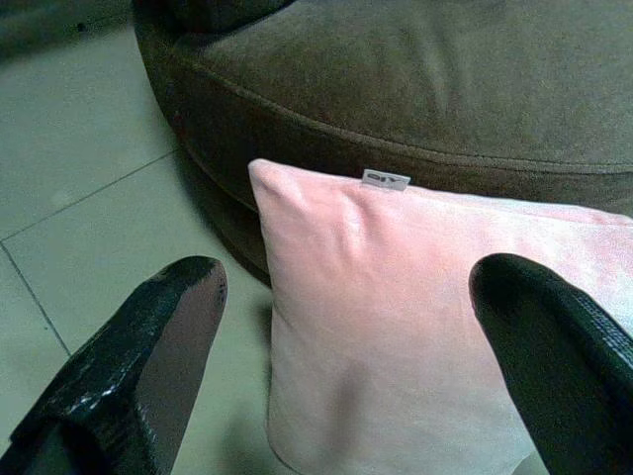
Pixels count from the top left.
Prompt: Is point (x=266, y=429) or point (x=333, y=42) the nearer one?
Response: Point (x=333, y=42) is closest.

Prompt: Which is more close to camera, point (x=447, y=261) or point (x=154, y=352)?
Response: It's point (x=154, y=352).

Prompt: What's the distance from my viewpoint to point (x=23, y=374), in centimetres?
Response: Somewhere near 50.7 centimeters.

Prompt: What's the distance from my viewpoint to point (x=280, y=378), in centimetres?
Response: The depth is 33.4 centimeters.

Prompt: Need depth of point (x=145, y=211) from the camera. (Unit: centimetres)
Response: It's roughly 66.4 centimeters from the lens.

